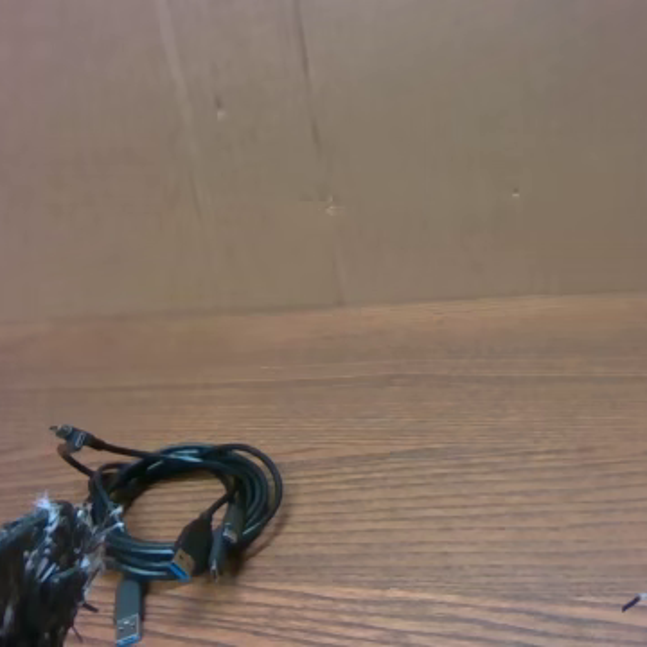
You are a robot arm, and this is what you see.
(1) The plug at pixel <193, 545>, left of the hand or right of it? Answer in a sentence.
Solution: In the photo, the plug at pixel <193, 545> is found to the left of the gripper.
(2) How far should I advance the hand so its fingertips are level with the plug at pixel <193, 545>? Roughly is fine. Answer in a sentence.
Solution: The axial distance from the jaws to the plug at pixel <193, 545> is 168 mm.
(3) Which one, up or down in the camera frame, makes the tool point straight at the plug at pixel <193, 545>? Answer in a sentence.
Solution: To point straight at the plug at pixel <193, 545>, the robot's hand shifts in its camera picture down.
